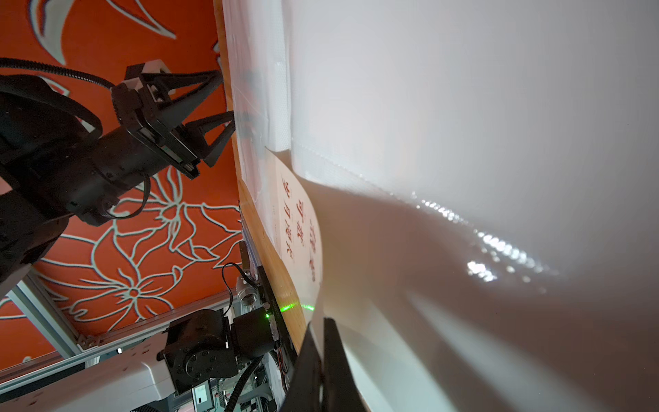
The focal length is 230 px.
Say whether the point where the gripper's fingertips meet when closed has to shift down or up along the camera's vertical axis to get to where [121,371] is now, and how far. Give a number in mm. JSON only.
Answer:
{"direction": "down", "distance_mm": 143}

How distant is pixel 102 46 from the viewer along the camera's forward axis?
37.3cm

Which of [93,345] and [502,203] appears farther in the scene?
[93,345]

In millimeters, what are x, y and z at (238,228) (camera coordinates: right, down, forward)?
(-232, 70, 636)

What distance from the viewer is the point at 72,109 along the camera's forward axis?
0.25 meters

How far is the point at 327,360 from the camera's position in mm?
72

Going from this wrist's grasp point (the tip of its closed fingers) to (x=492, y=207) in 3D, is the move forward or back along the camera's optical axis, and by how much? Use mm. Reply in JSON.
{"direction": "back", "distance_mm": 47}

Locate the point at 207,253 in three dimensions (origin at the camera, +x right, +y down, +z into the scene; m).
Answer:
(-0.311, 0.132, 0.625)

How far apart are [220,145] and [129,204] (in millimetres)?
332

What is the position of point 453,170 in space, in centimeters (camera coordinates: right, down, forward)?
(3.0, -0.6, 5.2)

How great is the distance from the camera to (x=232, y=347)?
326 millimetres

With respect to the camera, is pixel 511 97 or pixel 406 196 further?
pixel 406 196

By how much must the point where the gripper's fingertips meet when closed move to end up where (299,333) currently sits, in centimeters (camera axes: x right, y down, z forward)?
(-2.8, 9.3, 17.4)

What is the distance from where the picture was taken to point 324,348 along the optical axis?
0.251 feet

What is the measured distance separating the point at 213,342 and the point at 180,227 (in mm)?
335

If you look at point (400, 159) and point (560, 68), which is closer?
point (560, 68)

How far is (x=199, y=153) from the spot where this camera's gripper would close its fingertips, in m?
0.28

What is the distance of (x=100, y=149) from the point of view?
252mm

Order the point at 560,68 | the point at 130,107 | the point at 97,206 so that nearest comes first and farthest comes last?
the point at 560,68, the point at 130,107, the point at 97,206

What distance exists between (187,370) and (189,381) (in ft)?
0.04

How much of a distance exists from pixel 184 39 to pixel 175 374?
49.4cm

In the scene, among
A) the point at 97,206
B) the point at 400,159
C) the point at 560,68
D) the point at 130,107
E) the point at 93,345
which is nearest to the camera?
the point at 560,68

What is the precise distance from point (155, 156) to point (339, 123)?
0.893 ft

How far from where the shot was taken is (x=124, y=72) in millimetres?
398

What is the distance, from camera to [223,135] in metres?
0.30

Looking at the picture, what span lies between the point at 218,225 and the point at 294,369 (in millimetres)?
597

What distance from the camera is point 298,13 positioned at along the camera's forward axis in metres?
0.09
